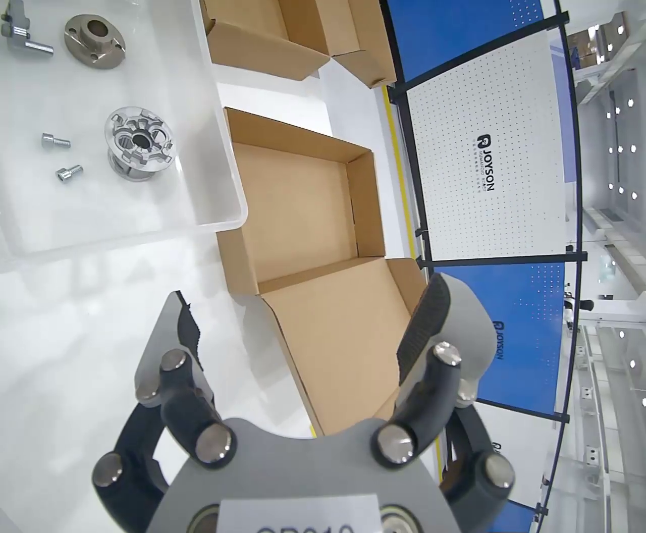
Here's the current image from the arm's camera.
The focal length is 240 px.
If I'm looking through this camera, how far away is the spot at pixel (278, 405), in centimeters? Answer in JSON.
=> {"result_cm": 38.4}
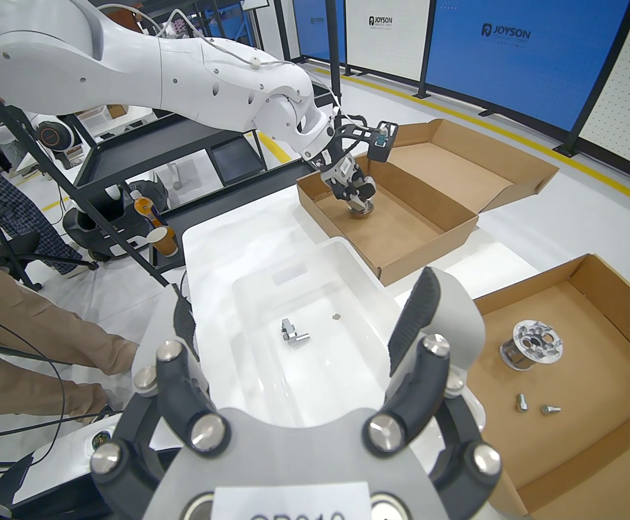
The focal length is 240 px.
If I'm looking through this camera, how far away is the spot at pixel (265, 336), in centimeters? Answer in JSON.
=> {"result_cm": 39.1}
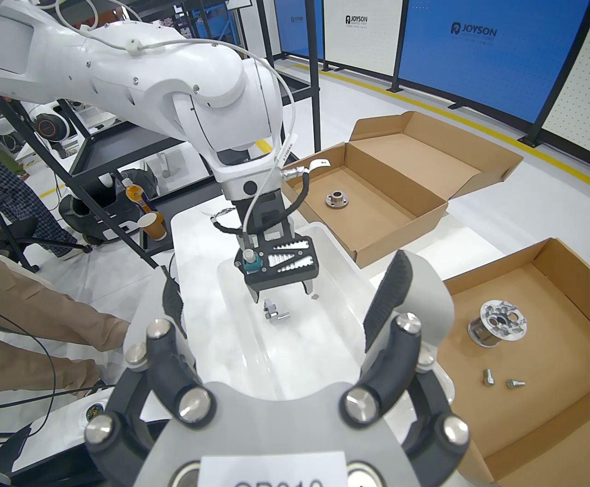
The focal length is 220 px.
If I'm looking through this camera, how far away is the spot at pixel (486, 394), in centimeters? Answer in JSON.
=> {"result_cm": 26.7}
